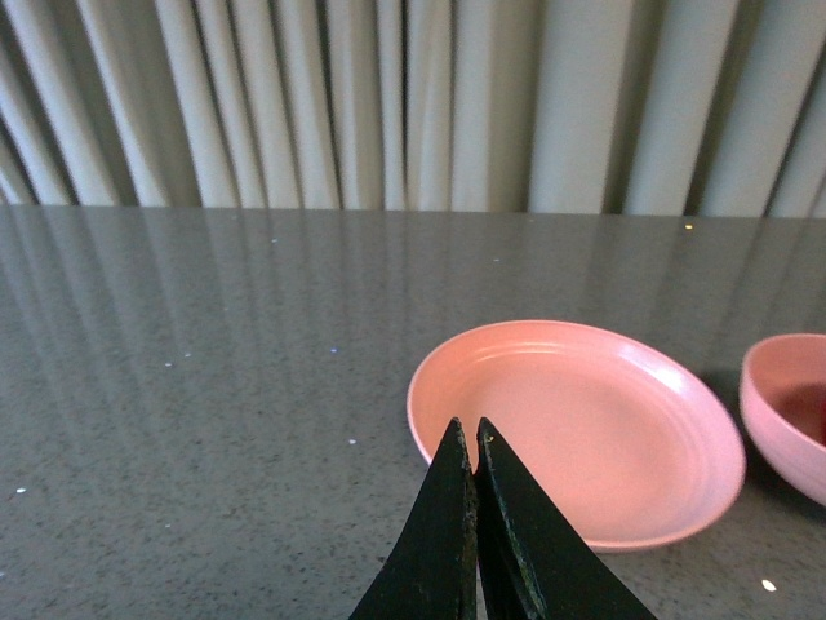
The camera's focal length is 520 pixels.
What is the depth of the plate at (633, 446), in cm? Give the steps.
True size ≈ 19.1 cm
Edge pixels: (434, 349), (729, 505)
Size in pixels = √((729 − 434)² + (505 − 349)²) = 334 px
Distance from the camera = focal length × true size / size in pixels = 520 × 19.1 / 334 = 29.7 cm
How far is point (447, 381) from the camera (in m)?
0.353
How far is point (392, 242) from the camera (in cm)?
61.1
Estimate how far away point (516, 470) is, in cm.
8.2
